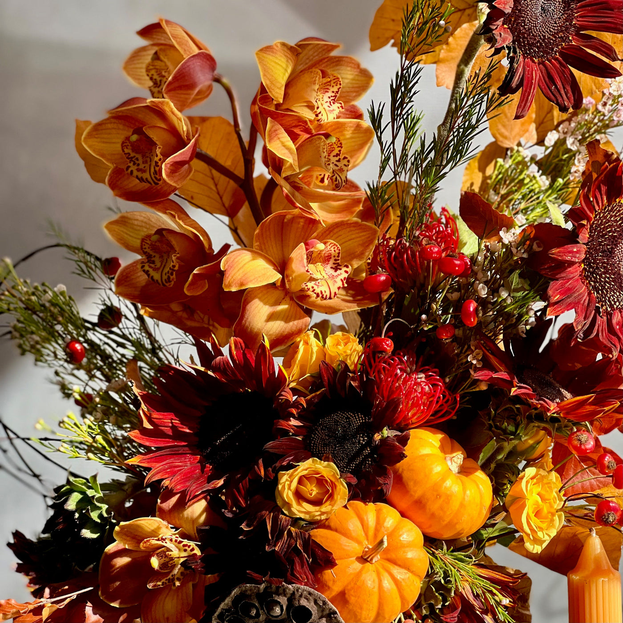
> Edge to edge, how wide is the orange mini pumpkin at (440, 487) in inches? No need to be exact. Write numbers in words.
Three inches.
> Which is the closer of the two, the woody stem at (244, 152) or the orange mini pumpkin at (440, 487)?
The orange mini pumpkin.
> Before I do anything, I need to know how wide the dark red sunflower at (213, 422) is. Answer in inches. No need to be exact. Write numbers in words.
Five inches.
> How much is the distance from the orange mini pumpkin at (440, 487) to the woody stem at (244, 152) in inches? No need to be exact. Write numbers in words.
Eleven inches.
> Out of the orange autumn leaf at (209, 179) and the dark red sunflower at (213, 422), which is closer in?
The dark red sunflower.
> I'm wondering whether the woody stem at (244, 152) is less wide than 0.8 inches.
Yep.
